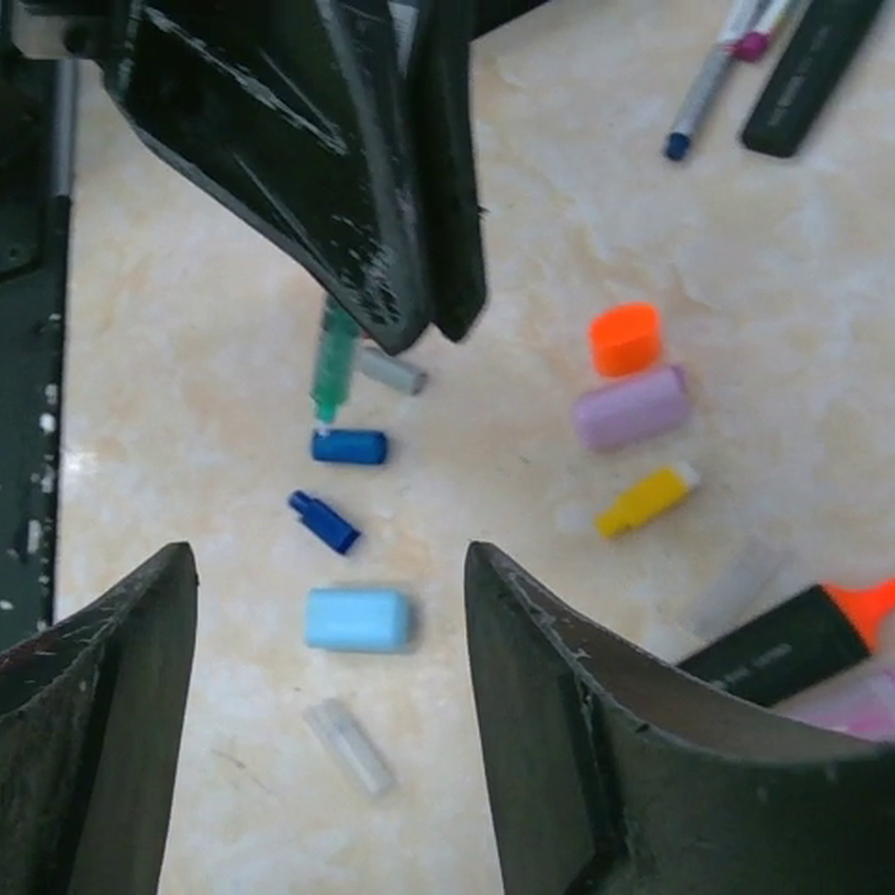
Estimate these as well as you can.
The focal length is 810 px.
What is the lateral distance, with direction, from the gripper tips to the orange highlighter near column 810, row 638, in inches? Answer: right 6.1
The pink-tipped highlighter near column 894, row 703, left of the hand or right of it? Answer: right
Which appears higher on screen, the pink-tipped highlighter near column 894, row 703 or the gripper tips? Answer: the gripper tips
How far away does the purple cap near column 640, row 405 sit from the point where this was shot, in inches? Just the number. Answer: 11.9
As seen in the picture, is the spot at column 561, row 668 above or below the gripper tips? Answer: below
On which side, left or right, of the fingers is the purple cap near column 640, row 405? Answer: right
